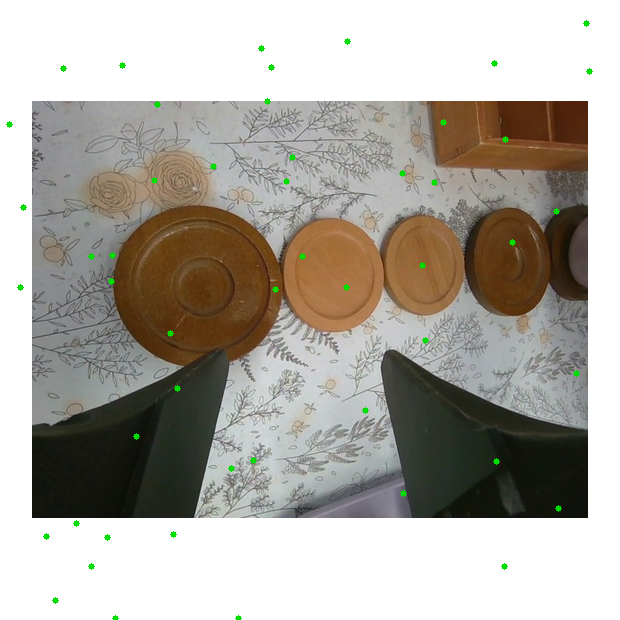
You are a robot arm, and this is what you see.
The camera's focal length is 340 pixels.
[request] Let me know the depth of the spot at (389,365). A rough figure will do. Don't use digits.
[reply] one hundred thirty-eight millimetres
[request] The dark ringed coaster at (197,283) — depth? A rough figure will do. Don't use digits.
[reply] two hundred twenty-nine millimetres
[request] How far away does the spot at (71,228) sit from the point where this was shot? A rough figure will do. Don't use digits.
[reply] two hundred seven millimetres
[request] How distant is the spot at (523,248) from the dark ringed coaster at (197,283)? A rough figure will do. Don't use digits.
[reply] three hundred twenty-two millimetres
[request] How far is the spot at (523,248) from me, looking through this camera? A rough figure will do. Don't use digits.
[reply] three hundred forty-five millimetres
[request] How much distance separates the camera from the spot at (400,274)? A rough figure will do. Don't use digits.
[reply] two hundred ninety-one millimetres
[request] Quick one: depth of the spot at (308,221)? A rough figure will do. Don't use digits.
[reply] two hundred sixty-six millimetres
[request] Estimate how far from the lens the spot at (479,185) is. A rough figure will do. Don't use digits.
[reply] three hundred thirty-four millimetres
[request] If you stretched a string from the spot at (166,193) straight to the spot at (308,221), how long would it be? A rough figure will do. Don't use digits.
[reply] one hundred four millimetres
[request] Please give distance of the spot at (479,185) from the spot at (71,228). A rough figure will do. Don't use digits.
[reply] three hundred forty-nine millimetres
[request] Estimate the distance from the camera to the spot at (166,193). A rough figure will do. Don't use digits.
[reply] two hundred twenty-seven millimetres
